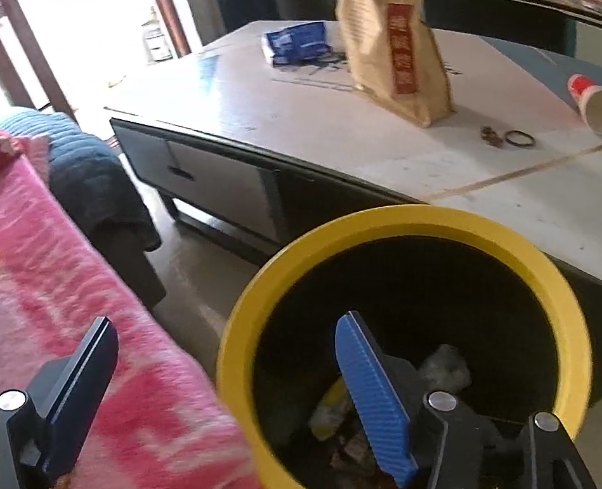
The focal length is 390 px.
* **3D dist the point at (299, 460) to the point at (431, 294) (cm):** 23.5
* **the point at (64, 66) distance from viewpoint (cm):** 196.6
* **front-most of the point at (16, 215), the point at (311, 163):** point at (16, 215)
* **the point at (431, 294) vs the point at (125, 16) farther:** point at (125, 16)
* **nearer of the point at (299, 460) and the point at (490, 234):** point at (490, 234)
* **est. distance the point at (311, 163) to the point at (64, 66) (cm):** 228.1
